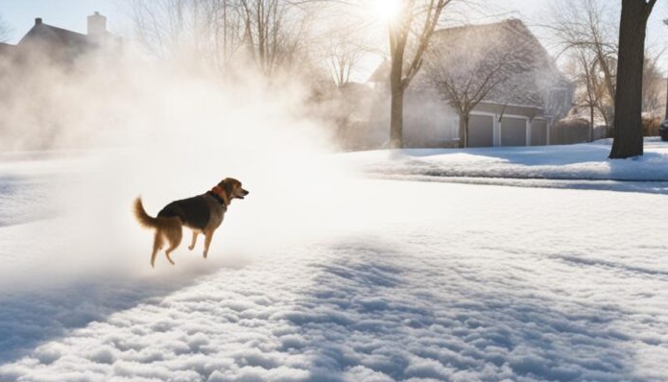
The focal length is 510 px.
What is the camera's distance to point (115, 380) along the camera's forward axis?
250cm

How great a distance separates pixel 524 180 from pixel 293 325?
434 inches

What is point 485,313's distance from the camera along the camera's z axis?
3598 millimetres

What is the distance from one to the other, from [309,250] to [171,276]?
1.54m

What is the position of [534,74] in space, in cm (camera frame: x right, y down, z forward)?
(1386, -814, 3638)

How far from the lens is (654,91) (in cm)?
6616

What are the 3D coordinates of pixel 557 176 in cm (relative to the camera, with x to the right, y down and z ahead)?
(557, -38, 1317)

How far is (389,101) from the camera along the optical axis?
3712 cm

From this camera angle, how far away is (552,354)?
2931 mm

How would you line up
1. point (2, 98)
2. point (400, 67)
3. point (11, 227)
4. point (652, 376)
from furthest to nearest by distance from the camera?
point (2, 98) > point (400, 67) > point (11, 227) > point (652, 376)

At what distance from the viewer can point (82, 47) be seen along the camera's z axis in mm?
41565

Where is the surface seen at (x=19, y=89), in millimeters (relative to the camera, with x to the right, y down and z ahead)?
(-20903, -6739, 32522)

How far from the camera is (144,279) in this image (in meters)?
4.43

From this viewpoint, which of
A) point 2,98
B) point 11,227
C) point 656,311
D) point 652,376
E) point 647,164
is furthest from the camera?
point 2,98

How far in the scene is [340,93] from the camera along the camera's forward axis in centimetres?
4196

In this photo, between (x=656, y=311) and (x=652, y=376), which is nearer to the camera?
(x=652, y=376)

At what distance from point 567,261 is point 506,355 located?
8.47 ft

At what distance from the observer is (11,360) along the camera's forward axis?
2.73m

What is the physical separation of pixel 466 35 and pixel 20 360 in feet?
101

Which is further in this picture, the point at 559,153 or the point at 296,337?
the point at 559,153

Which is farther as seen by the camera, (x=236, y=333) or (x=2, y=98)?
(x=2, y=98)

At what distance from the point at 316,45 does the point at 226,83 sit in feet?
30.6

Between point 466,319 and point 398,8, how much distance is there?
20572 millimetres
